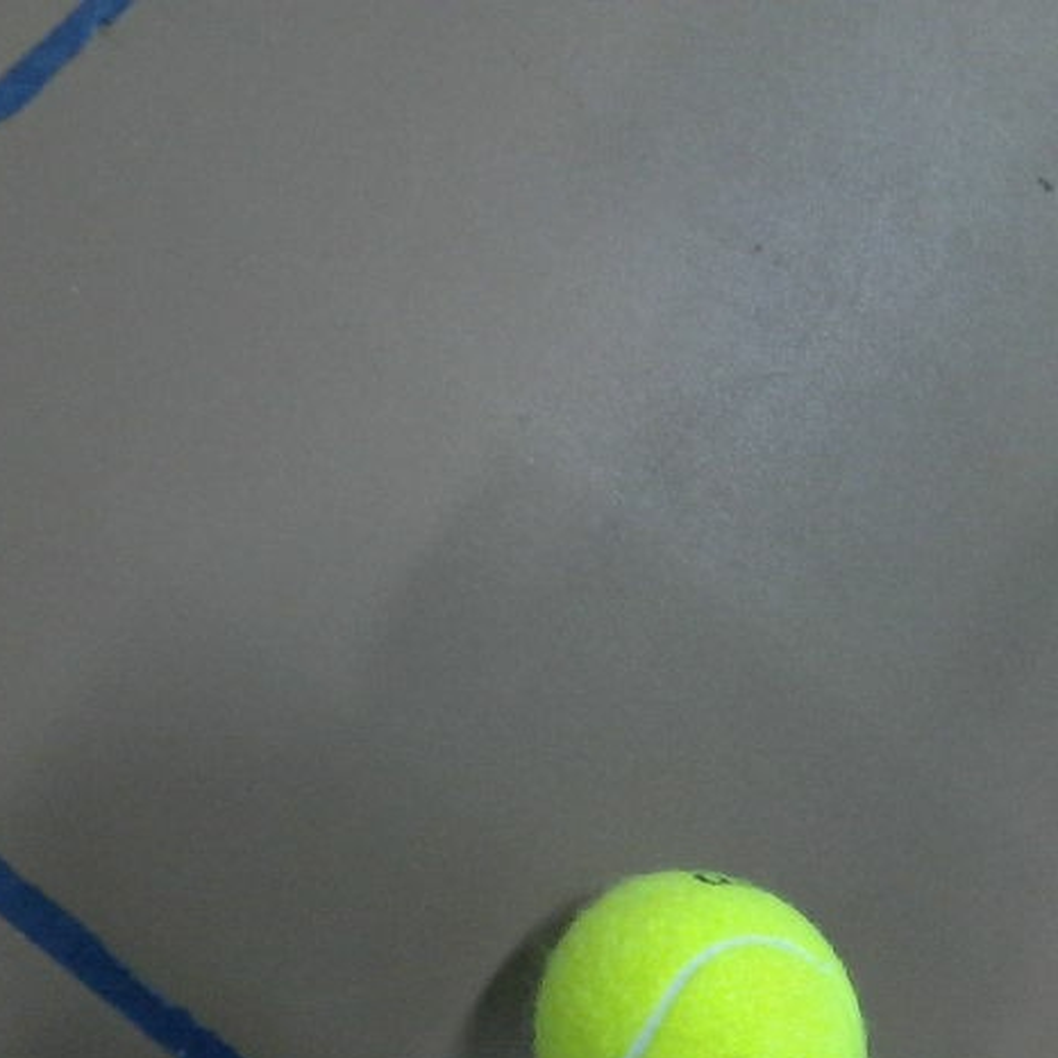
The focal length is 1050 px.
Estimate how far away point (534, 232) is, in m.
0.281
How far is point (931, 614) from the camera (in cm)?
27.8
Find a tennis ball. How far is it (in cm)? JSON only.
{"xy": [684, 981], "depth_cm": 20.3}
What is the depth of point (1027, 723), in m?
0.277
